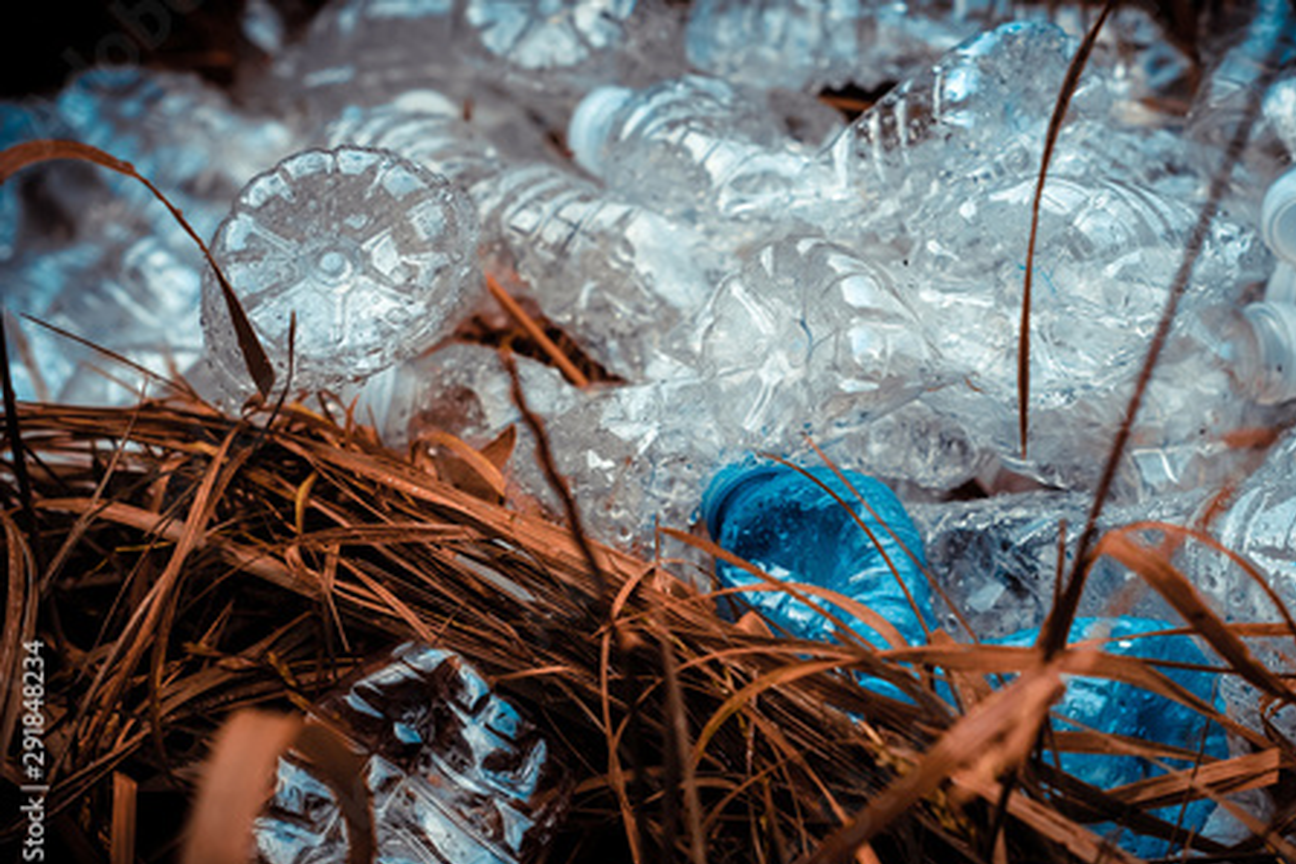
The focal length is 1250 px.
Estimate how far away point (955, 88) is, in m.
0.393
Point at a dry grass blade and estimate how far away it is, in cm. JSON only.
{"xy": [952, 752], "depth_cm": 24.1}
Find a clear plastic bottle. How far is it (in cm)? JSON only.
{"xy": [1068, 282], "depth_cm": 36.3}
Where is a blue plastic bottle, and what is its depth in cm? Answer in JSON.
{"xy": [1137, 717], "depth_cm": 31.1}
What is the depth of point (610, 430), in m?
0.381
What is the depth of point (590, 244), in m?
0.432
